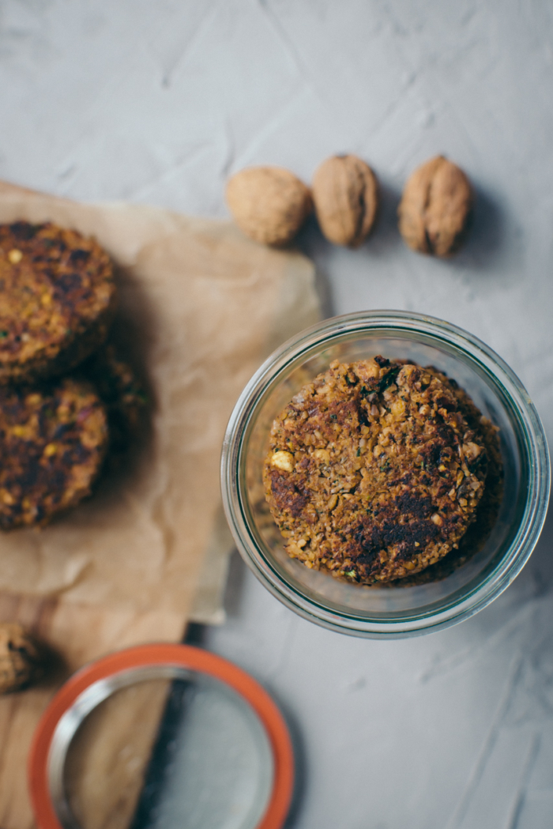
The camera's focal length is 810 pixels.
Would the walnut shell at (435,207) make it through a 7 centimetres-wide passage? yep
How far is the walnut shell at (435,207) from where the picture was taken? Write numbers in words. thirty-three centimetres
